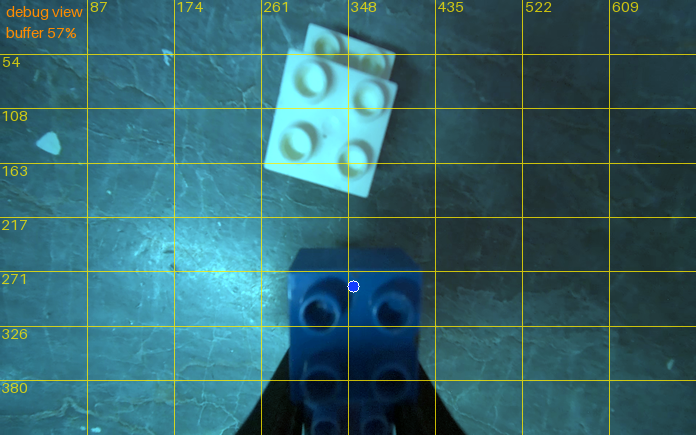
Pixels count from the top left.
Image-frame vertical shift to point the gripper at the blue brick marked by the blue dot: up
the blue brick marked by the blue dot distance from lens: 58 millimeters
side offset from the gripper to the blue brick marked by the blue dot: 2 millimeters to the right
